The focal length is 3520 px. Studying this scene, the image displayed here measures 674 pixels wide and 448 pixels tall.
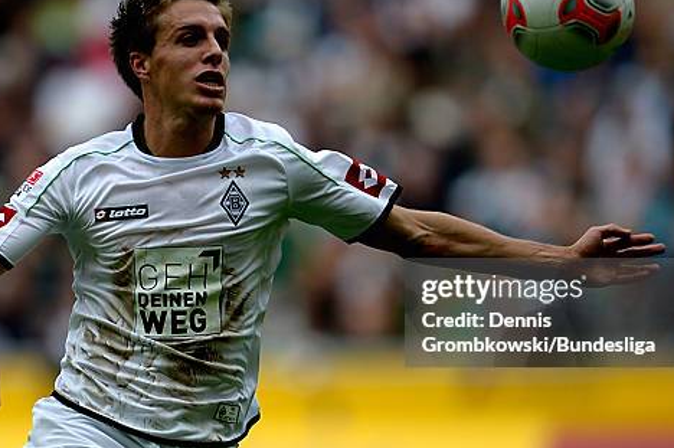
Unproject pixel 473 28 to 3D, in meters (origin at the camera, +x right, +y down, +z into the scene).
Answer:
(1.01, -1.45, 26.11)

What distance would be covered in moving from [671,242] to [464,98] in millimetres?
4009

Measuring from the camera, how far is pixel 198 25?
40.4ft

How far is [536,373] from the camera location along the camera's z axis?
18255 mm

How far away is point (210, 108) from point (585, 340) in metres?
3.32

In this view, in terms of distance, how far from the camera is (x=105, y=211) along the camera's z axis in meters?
12.0

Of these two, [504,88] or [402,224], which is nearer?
[402,224]

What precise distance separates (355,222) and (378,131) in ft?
40.9

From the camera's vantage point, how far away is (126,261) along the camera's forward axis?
12.0 metres

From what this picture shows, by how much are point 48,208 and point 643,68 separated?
12581 mm

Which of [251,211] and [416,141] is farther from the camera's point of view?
[416,141]

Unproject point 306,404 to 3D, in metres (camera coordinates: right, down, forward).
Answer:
(-0.17, 0.97, 19.05)

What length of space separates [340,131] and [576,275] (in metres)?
12.1

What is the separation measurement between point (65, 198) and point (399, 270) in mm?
9998

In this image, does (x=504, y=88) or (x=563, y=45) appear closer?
(x=563, y=45)

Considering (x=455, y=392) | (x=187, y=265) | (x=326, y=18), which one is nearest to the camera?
(x=187, y=265)

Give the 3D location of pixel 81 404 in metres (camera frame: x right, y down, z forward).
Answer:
(-0.87, 0.61, 11.94)

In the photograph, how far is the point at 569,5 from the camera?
13.8 metres

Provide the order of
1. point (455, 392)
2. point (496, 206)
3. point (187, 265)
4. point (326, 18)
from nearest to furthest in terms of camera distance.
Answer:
point (187, 265) < point (455, 392) < point (496, 206) < point (326, 18)

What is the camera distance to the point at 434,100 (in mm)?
25360

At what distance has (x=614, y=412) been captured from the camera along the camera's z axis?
1827 centimetres

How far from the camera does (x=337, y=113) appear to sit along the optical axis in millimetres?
25498

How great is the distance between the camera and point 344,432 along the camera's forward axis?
1864 centimetres
